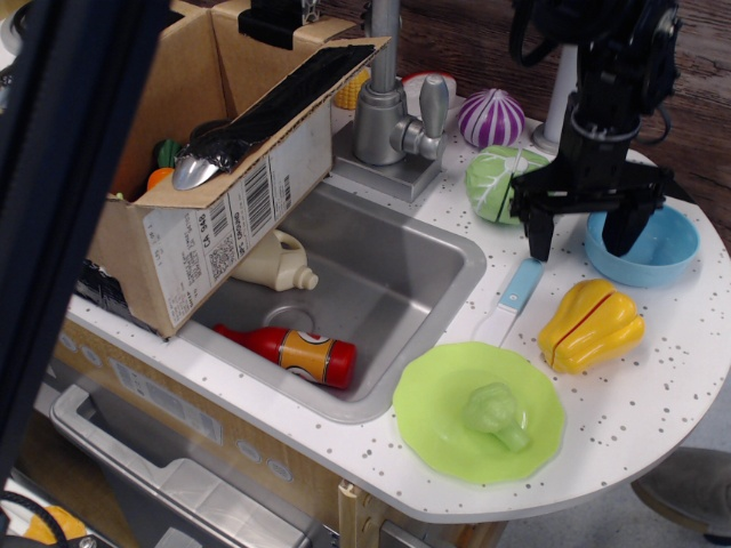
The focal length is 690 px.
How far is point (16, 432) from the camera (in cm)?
17.7
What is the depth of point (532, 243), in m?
0.473
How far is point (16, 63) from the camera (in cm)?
14.7
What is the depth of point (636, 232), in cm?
46.7
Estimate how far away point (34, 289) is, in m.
0.160
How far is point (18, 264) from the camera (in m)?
0.153
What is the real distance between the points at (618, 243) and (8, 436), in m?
0.408
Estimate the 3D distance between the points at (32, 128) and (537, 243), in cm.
37.7
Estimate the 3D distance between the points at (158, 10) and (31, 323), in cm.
7.8
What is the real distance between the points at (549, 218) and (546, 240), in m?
0.020
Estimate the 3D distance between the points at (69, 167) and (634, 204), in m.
0.389
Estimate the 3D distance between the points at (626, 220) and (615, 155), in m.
0.058
